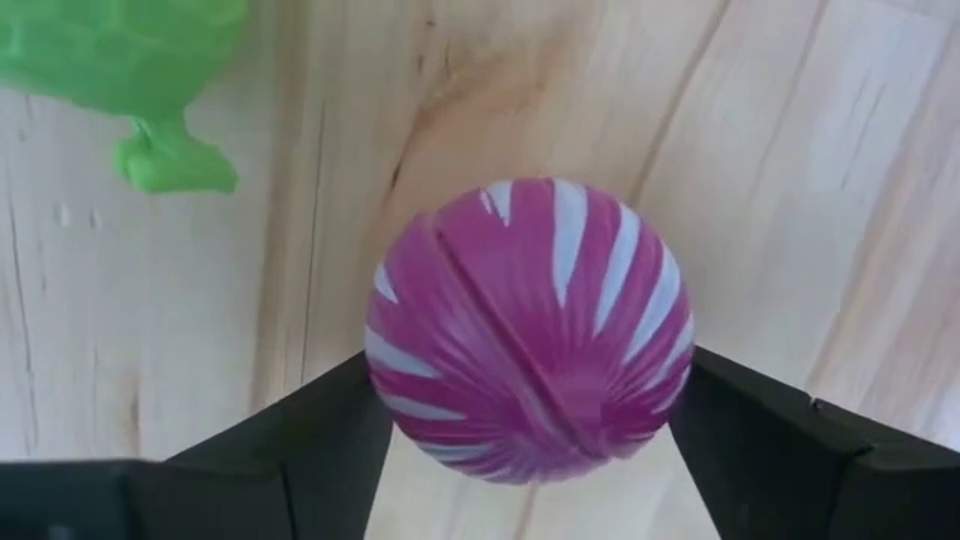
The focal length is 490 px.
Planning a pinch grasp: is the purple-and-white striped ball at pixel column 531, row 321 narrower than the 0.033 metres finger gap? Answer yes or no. no
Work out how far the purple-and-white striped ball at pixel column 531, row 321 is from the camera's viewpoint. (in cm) roughly 6.9 centimetres
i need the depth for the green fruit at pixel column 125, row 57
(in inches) roughly 2.3 inches
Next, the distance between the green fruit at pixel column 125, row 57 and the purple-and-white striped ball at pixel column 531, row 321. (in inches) roughly 2.4 inches
